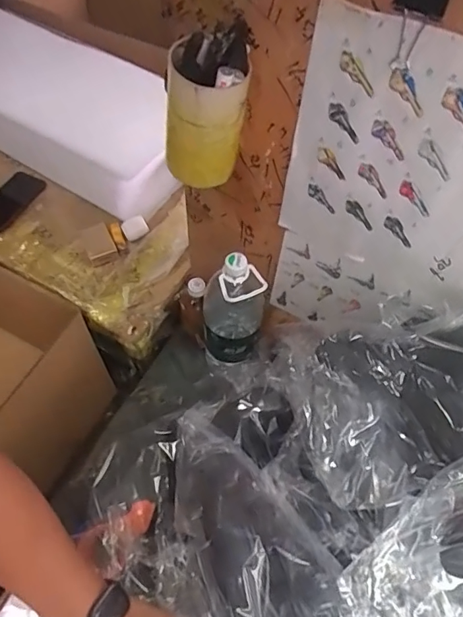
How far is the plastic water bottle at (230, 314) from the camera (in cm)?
78.7
